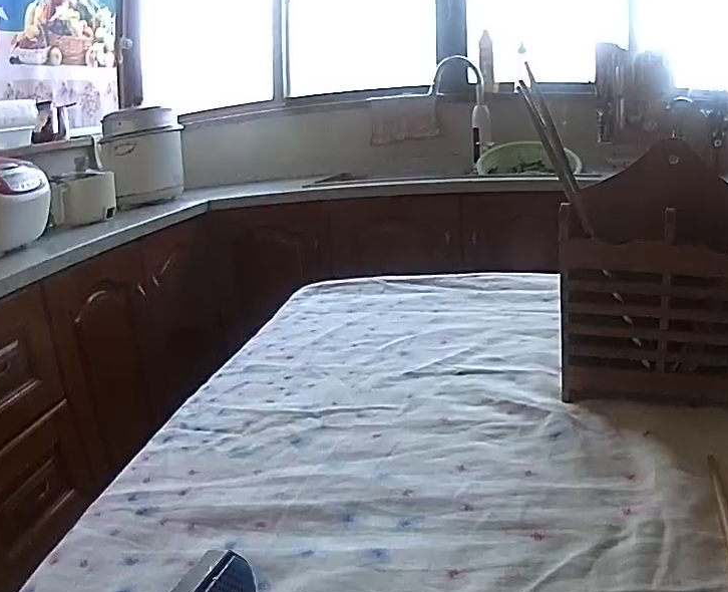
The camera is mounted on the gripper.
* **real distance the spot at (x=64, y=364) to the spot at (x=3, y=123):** 0.93 metres.
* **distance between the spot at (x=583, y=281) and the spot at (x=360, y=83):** 2.08 metres.
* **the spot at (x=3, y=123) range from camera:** 1.57 metres.
